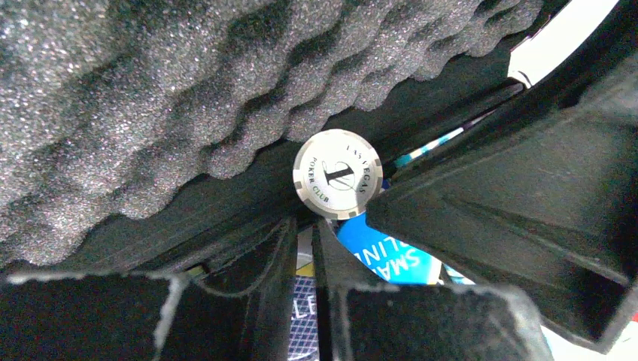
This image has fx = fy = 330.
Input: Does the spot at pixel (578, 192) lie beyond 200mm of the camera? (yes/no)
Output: no
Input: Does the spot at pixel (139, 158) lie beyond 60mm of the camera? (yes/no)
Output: yes
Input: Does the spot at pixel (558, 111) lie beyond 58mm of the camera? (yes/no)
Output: yes
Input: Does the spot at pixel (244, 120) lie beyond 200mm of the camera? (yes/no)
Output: no
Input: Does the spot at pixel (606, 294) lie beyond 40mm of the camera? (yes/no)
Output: yes
